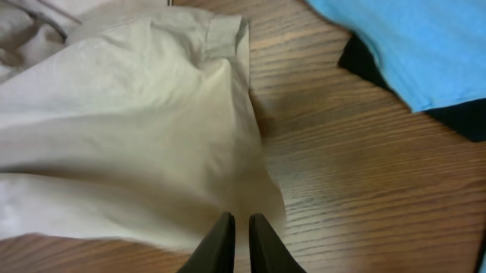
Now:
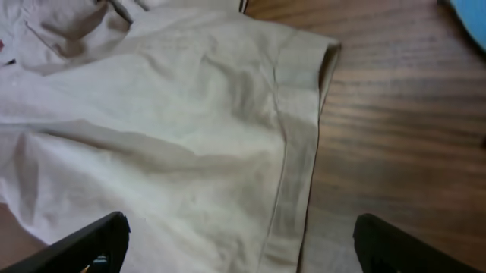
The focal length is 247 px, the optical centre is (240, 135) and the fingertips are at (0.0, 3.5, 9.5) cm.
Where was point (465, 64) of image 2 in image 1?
[317, 24]
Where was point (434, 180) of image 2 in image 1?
[322, 93]
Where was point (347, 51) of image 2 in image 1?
[253, 29]
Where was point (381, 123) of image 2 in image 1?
[285, 69]
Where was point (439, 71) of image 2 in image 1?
[306, 30]
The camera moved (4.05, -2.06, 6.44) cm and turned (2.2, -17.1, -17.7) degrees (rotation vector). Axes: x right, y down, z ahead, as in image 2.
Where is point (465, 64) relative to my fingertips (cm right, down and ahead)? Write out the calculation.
In image 1: (317, 24)
Lens distortion: small, but the parallax is too slight for a reliable depth
Depth ≈ 12.3 cm
Right of the camera = (x - centre x) · depth / focal length = (465 - 240) · 12.3 / 247 = 11.2 cm
Down from the camera = (y - centre y) · depth / focal length = (64 - 135) · 12.3 / 247 = -3.5 cm
Offset = (right, down, depth) - fingertips = (11.2, -3.5, 12.3) - (0.0, 3.5, 9.5) = (11.2, -7.0, 2.8) cm
Between the fingers? no
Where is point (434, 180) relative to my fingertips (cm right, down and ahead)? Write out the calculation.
In image 1: (322, 93)
Lens distortion: small
With the camera's turn undone = (322, 93) rotated by (-2.2, 17.1, 17.7) degrees = (424, 140)
Parallax in y = 140 - 180 = -40 px
Pixels from centre = 140 - 135 = 5 px
Depth = (focal length · move down - pixels from centre · move ahead) / parallax = (247 · (-2.06) - 5 · 6.44) / (-40) = (-508.82 - 32.2) / (-40) = -541.02 / (-40) = 13.5 cm
Right of the camera = (x - centre x) · depth / focal length = (434 - 240) · 13.5 / 247 = 10.6 cm
Down from the camera = (y - centre y) · depth / focal length = (180 - 135) · 13.5 / 247 = 2.5 cm
Offset = (right, down, depth) - fingertips = (10.6, 2.5, 13.5) - (0.0, 3.5, 9.5) = (10.6, -1.0, 4.0) cm
Between the fingers? no
